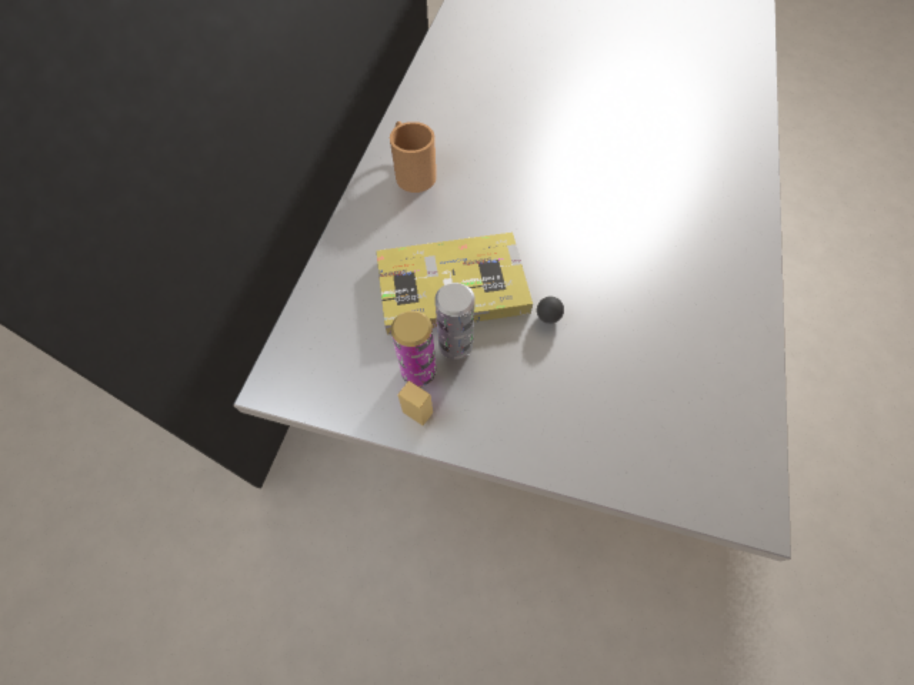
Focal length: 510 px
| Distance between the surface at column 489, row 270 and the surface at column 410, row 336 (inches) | 9.2 in |
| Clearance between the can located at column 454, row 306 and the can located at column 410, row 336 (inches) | 0.7 in |
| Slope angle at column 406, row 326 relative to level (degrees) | 0° |
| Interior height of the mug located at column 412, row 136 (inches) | 3.5 in |
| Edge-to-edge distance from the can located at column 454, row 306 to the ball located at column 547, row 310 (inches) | 4.2 in |
